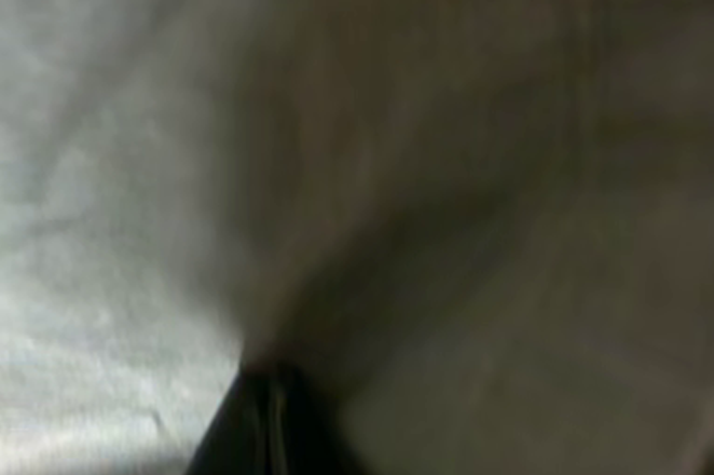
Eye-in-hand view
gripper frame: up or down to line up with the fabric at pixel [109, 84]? It's up.
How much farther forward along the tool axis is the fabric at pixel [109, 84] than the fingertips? Roughly 1.1 centimetres ahead of the tips.
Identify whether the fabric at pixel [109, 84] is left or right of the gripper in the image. Left, I think.
